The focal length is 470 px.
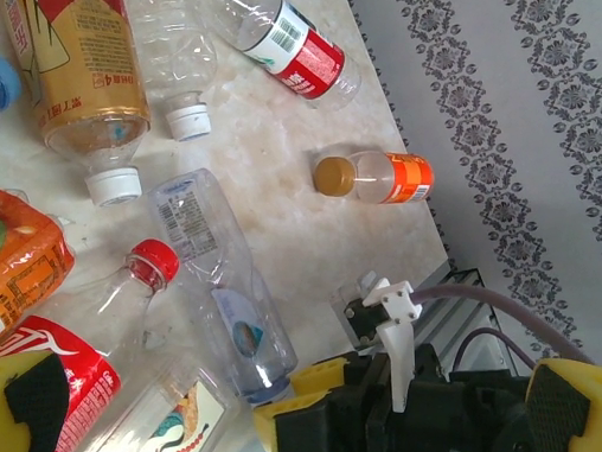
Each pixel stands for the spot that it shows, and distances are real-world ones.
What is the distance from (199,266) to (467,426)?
18.6 centimetres

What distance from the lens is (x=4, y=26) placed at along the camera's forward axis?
0.954ft

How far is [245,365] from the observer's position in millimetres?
322

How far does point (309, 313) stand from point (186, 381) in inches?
7.24

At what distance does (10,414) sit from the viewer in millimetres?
78

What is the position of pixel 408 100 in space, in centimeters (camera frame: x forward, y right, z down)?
(71.6, 16.6, -19.5)

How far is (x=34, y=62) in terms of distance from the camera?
0.854 ft

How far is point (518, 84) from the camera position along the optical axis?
0.621 meters

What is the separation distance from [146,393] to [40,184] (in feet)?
0.470

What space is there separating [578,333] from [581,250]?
124 millimetres

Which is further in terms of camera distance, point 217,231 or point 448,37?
point 448,37

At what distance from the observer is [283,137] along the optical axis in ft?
1.539

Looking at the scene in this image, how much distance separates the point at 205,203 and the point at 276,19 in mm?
197

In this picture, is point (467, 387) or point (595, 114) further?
point (595, 114)

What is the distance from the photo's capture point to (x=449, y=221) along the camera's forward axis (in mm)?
730

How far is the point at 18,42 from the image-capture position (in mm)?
267

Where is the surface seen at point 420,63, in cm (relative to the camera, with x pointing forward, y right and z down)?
(69.0, 17.8, -24.3)

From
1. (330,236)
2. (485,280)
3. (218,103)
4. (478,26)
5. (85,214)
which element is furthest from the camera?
(485,280)

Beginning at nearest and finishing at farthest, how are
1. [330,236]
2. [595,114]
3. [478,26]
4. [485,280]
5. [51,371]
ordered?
[51,371] < [330,236] < [595,114] < [478,26] < [485,280]

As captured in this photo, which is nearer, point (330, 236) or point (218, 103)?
point (218, 103)

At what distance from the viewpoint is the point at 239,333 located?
32.3cm

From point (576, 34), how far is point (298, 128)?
377 millimetres

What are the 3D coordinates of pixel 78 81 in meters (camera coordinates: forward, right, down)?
(0.257, -0.126, -0.082)
